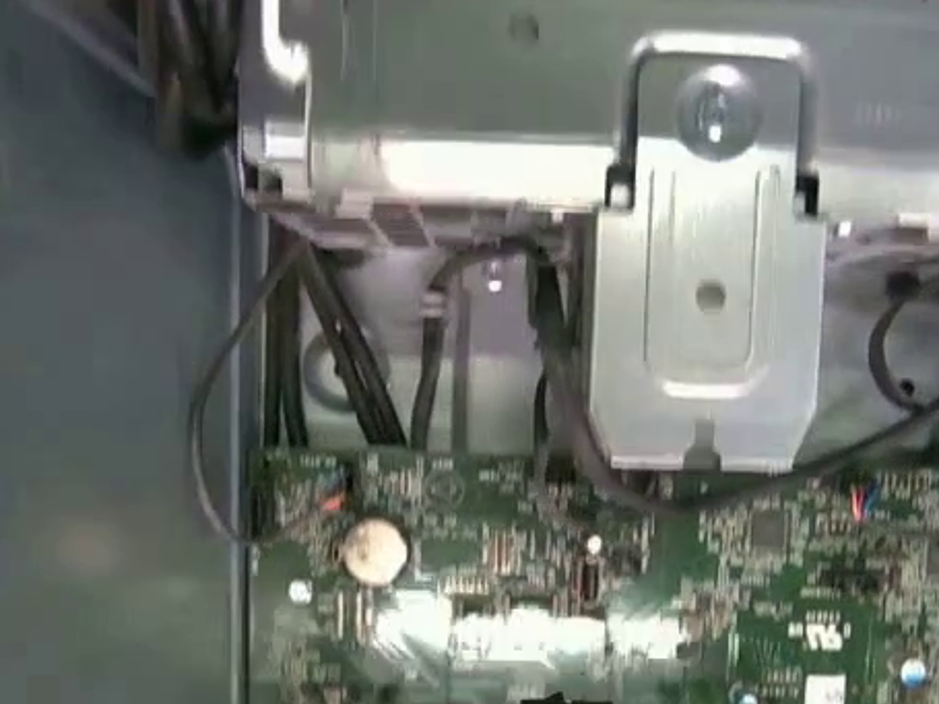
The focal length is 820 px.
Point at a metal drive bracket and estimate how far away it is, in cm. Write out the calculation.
Pixel: (708, 271)
Edges: (699, 468), (714, 33)
Size in pixels = sqrt((714 - 699)^2 + (468 - 33)^2) = 435 px
Physical size ≈ 9.1 cm
Depth = focal length * physical size / size in pixels = 820 * 9.1 / 435 = 17.2 cm
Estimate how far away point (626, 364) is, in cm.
17.3
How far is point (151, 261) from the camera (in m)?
0.188
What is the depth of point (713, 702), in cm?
26.8
